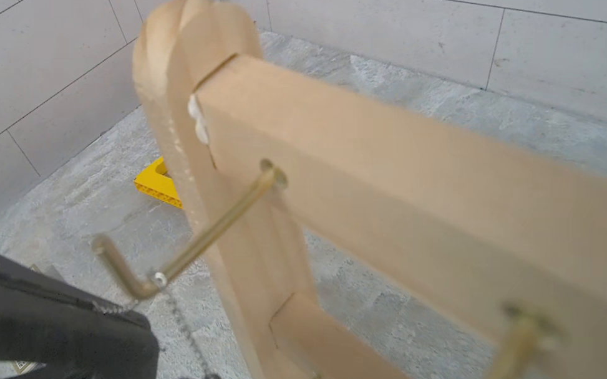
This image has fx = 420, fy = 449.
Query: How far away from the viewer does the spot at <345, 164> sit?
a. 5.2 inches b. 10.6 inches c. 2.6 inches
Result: c.
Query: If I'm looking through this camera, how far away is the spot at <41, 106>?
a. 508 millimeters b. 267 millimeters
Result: a.
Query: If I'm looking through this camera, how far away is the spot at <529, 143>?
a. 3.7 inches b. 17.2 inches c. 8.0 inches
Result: b.
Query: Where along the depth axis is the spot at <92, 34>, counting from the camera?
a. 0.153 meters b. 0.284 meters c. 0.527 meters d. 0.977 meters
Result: c.
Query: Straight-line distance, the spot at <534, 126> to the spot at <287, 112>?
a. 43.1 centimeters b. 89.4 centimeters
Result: a.
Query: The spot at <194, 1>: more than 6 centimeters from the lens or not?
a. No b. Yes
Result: b.
